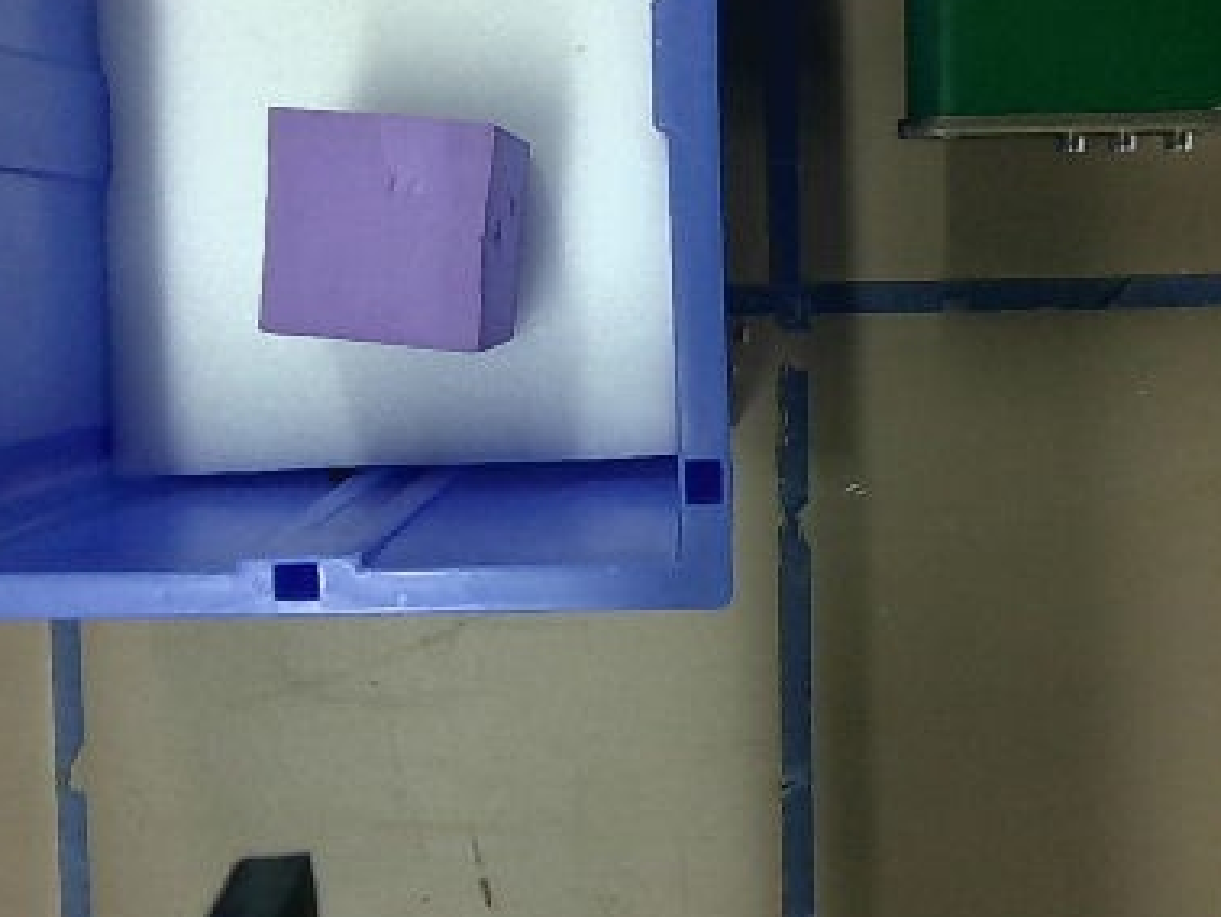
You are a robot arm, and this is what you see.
- What is the depth value of the purple block located at (392, 208) in centimeters?
- 39.4cm
- How much distance separates the camera from the blue bin located at (11, 521) in centimeters?
- 37.2cm
- how wide would u say the purple block located at (392, 208) is
(in centimeters)
- 6.7cm
